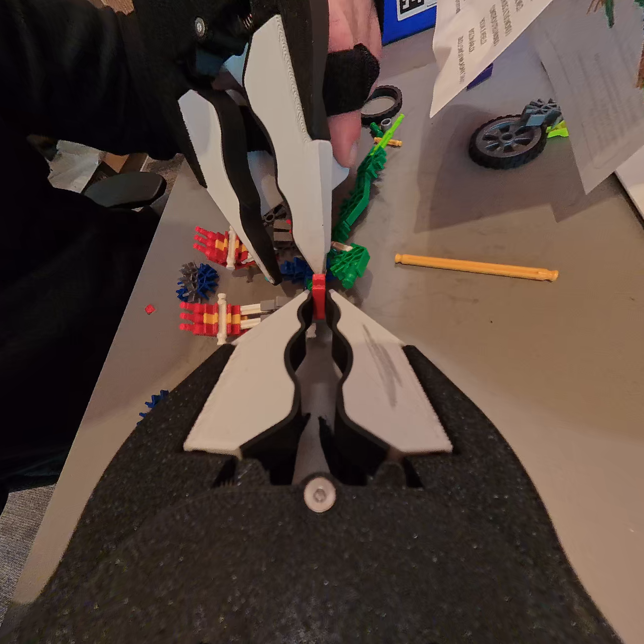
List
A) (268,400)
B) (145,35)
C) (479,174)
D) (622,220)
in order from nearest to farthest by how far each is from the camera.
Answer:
(268,400), (145,35), (622,220), (479,174)

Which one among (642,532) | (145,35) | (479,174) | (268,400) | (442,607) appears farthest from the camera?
(479,174)

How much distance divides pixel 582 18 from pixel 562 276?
133 mm

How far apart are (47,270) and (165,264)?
10.2 cm

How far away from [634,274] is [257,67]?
0.204 m

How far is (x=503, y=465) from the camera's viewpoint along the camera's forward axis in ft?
0.198

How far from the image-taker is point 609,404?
12.1 cm

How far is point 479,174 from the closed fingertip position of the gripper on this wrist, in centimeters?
14.8

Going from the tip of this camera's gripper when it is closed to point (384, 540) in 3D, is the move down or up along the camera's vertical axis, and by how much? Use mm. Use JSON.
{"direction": "down", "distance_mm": 52}

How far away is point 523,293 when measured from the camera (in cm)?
15.1

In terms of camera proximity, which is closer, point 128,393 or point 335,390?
point 335,390

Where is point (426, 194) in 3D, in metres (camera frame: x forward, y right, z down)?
(0.199, 0.077, -0.094)

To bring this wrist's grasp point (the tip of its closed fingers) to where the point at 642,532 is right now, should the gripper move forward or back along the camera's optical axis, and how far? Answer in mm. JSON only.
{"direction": "back", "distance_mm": 49}

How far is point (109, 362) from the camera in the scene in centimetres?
23.1

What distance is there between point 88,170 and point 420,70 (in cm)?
232.6

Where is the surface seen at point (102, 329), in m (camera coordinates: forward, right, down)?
(0.275, -0.224, 0.008)

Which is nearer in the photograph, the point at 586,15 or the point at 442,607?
the point at 442,607

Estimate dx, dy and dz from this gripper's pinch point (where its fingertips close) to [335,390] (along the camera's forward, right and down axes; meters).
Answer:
(0.010, 0.007, 0.056)

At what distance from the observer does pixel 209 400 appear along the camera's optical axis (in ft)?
0.245

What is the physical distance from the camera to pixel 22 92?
0.777ft

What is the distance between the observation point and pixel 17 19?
0.215 metres

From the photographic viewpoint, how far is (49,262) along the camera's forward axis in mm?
251

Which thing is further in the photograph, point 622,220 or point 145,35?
point 622,220

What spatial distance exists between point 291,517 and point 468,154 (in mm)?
248

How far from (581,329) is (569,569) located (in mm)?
132

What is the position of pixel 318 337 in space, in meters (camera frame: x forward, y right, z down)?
(0.180, -0.002, 0.010)

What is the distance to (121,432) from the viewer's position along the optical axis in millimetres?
198
